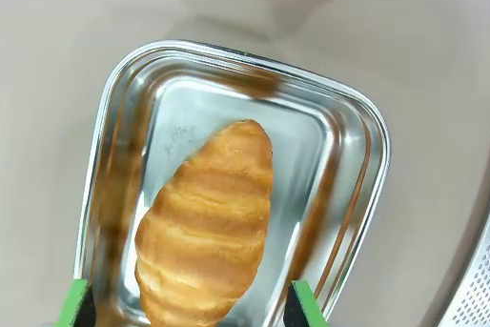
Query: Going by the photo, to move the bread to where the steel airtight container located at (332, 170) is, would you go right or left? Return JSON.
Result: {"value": "right"}
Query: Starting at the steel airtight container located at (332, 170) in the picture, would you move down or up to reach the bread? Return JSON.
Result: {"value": "down"}
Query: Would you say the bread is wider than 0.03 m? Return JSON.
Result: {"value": true}
